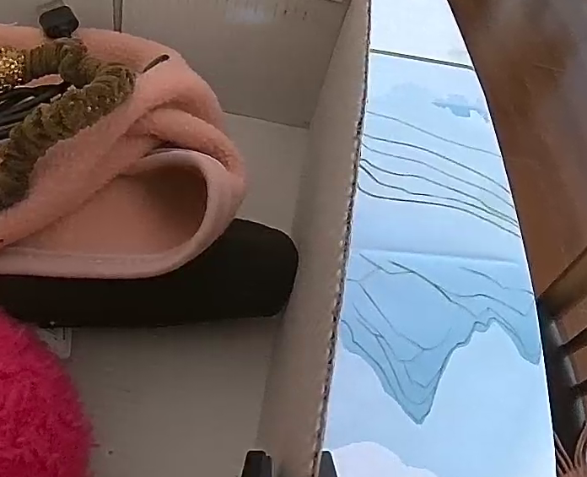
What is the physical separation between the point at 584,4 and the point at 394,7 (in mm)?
2021

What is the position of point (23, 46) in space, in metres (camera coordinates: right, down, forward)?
(-0.093, -0.069, 0.200)

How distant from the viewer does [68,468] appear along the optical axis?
169mm

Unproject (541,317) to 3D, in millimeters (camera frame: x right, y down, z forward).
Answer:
(288, 86, 688)

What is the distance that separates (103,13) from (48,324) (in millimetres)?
146

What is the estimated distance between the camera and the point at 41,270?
17.8cm

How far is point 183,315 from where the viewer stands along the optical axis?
0.220 meters

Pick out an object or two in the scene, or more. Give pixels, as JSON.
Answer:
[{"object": "box", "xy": [335, 225]}]

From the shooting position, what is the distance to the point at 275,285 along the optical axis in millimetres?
225

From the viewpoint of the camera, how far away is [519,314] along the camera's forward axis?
0.281 metres

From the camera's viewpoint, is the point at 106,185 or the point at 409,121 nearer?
the point at 106,185

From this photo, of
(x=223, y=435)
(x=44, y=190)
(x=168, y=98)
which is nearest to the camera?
(x=44, y=190)

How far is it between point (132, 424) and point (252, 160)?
13.6cm

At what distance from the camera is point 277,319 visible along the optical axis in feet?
0.820

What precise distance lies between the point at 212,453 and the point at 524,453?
0.130 m

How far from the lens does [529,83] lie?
64.26 inches

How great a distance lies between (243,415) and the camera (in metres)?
0.227

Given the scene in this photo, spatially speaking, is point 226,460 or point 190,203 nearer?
point 190,203
